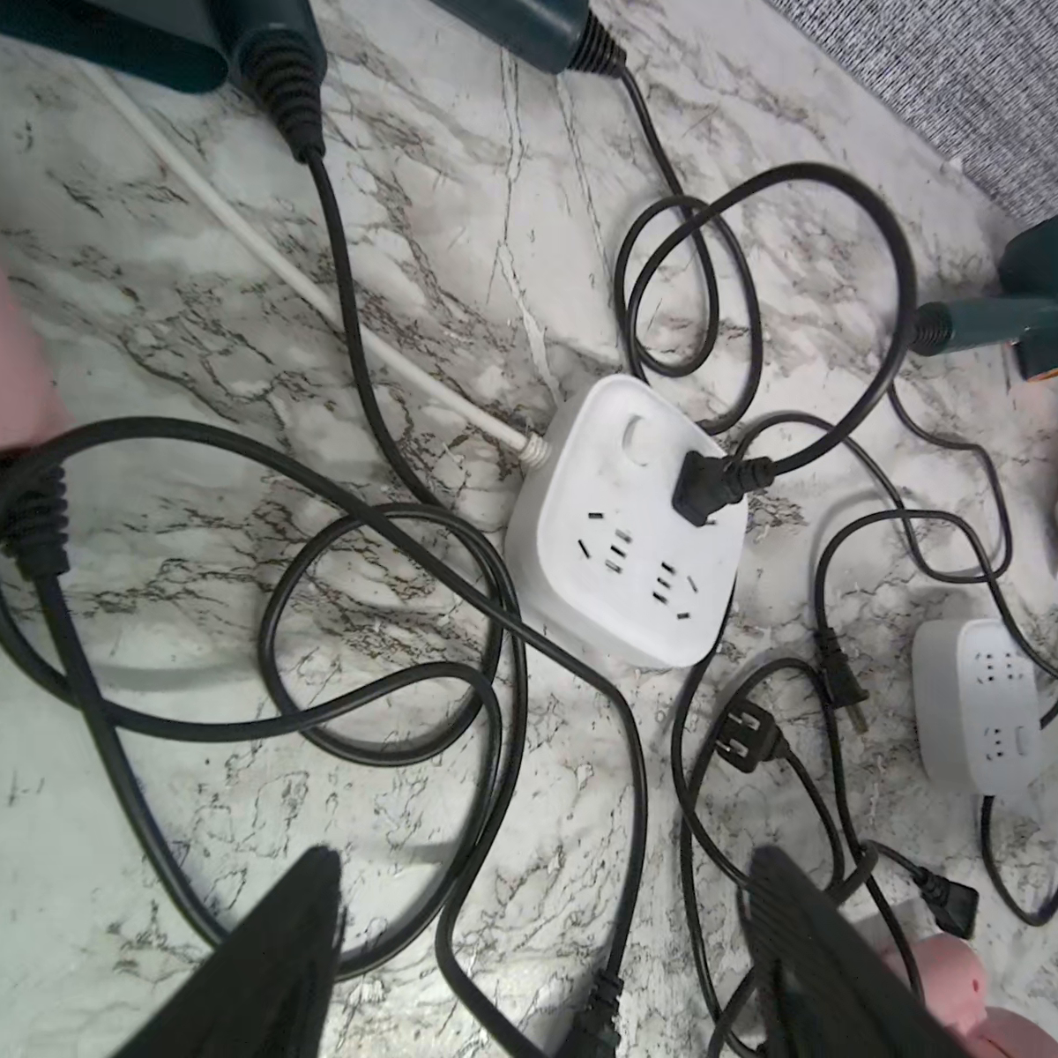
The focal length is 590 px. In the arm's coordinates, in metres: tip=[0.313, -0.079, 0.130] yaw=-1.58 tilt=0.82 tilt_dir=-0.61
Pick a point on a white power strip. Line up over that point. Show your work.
White power strip: at (623, 575)
Where the gripper would land: (350, 762)
Gap right in the picture ≈ 0.092 m
Gap up in the picture ≈ 0.060 m
Picture right, in the arm's axes = (cos(yaw), sin(yaw)) = (cos(-1.58), sin(-1.58)) = (-0.009, -1.000)
Picture up, in the arm's axes = (-sin(yaw), cos(yaw)) = (1.000, -0.009)
Move = gap right × picture right + gap up × picture up = 0.092 × (-0.009, -1.000) + 0.060 × (1.000, -0.009) = (0.059, -0.093) m
New position = tip + move = (0.313, -0.079) + (0.059, -0.093) = (0.372, -0.172) m
Length of the move = √(0.059² + (-0.093)²) = 0.110 m
Lined up already (within 0.02 m)? 0.110 ≥ 0.02, so no
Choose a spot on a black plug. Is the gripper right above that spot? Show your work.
Black plug: at (718, 479)
Where the gripper would land: (350, 762)
Gap right in the picture ≈ 0.123 m
Gap up in the picture ≈ 0.095 m
Picture right, in the arm's axes = (cos(yaw), sin(yaw)) = (cos(-1.58), sin(-1.58)) = (-0.009, -1.000)
Picture up, in the arm's axes = (-sin(yaw), cos(yaw)) = (1.000, -0.009)
Move = gap right × picture right + gap up × picture up = 0.123 × (-0.009, -1.000) + 0.095 × (1.000, -0.009) = (0.094, -0.124) m
New position = tip + move = (0.313, -0.079) + (0.094, -0.124) = (0.407, -0.203) m
Length of the move = √(0.094² + (-0.124)²) = 0.156 m
Lined up (within 0.02 m)? 0.156 ≥ 0.02, so no
